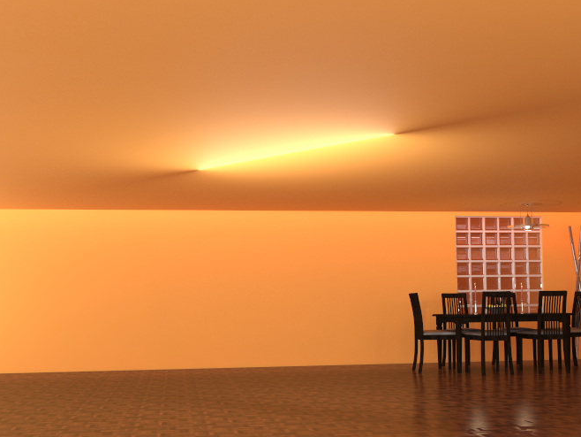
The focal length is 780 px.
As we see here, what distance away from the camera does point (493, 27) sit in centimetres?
295

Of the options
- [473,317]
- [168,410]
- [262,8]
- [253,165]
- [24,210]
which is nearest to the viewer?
[262,8]

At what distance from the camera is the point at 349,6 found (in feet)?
8.95

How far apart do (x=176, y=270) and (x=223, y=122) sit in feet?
14.9

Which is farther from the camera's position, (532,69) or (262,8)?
(532,69)

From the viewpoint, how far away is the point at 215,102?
3963mm

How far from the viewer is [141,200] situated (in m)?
7.56

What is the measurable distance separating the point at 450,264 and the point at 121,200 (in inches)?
155

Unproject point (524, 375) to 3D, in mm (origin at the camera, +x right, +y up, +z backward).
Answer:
(2219, -1483, -7322)

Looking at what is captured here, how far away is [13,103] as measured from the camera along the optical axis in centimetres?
395

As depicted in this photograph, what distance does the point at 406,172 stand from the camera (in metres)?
6.16

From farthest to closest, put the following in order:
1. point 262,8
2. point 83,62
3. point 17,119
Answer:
point 17,119, point 83,62, point 262,8

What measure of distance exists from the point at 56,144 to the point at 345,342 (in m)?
4.85

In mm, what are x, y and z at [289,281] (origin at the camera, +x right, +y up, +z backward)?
(-15, -719, -8877)

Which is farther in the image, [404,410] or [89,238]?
[89,238]

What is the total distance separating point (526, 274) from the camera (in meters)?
9.31

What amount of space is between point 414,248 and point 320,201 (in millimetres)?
1843

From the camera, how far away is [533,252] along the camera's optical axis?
30.7ft

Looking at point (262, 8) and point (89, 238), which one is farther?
point (89, 238)

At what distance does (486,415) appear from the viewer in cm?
478

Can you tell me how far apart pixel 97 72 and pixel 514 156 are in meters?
3.16

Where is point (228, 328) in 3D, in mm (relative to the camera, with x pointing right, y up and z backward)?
(-697, -1231, -8714)

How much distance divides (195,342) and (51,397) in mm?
2741
